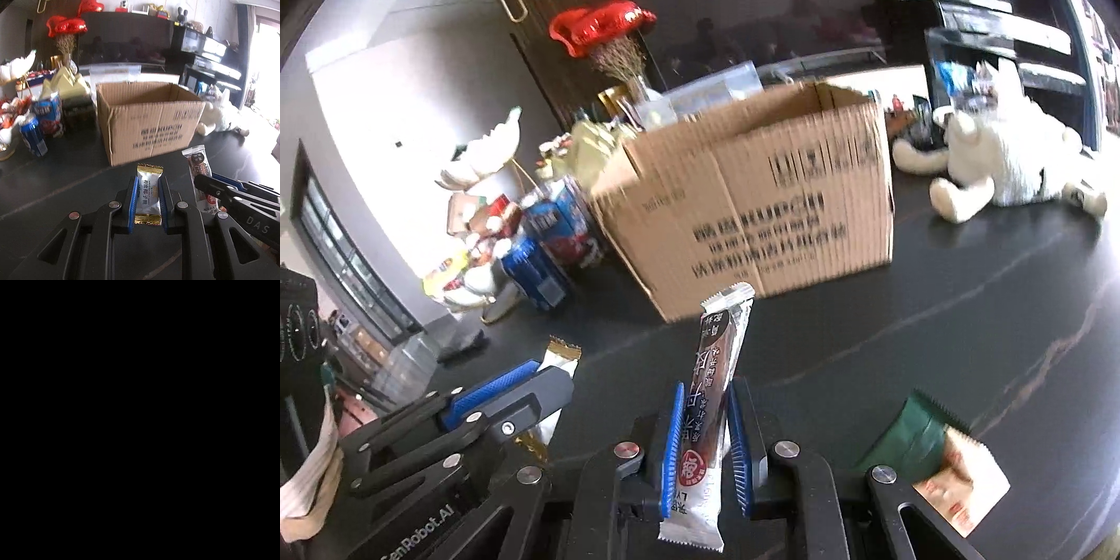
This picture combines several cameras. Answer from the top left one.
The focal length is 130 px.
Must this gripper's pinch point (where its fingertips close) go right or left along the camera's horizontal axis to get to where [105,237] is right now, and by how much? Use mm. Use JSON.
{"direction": "left", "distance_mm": 25}

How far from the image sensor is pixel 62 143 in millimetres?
346

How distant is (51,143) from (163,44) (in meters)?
1.796

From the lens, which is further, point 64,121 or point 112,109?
point 64,121

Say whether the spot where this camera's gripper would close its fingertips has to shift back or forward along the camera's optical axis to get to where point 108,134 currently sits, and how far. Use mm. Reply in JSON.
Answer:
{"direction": "forward", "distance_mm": 115}

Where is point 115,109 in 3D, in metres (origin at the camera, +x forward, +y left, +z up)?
(0.211, 0.040, 0.049)

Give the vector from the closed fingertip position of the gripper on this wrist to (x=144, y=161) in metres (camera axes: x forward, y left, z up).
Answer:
(0.196, -0.004, -0.011)

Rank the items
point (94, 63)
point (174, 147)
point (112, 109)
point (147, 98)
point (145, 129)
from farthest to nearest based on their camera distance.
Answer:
point (94, 63) → point (147, 98) → point (174, 147) → point (145, 129) → point (112, 109)

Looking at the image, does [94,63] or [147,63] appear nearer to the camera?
[94,63]

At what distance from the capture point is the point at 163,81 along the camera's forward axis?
0.374 m

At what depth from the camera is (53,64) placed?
3.635 ft

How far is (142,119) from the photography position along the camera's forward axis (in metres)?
0.245

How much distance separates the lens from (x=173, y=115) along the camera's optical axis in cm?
26.9

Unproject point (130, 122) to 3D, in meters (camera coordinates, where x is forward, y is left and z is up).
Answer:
(0.240, 0.018, 0.031)

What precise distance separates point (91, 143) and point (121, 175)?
141mm

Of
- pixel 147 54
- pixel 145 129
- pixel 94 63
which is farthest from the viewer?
pixel 147 54

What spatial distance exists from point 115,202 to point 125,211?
0.033ft

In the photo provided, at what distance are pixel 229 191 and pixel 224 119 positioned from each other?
442 millimetres

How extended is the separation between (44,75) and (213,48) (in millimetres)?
2289

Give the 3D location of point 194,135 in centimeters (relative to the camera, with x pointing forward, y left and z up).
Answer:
(43.4, -18.8, 1.5)

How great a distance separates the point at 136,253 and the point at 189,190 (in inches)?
6.90

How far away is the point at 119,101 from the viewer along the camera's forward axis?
358 mm

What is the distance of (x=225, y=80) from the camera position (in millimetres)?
1599

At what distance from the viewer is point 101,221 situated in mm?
62

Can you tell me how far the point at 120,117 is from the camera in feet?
0.733

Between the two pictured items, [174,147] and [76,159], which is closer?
[76,159]

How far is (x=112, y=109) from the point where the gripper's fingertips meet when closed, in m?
0.132
